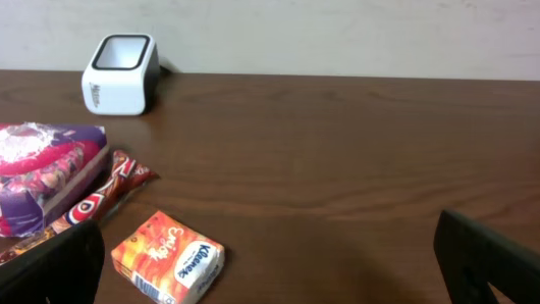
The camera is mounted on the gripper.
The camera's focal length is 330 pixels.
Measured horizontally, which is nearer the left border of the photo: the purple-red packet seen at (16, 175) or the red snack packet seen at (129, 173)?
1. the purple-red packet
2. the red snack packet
1
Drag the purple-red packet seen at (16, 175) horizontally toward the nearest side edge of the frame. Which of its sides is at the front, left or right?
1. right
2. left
2
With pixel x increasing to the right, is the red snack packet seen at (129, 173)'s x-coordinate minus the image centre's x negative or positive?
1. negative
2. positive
1
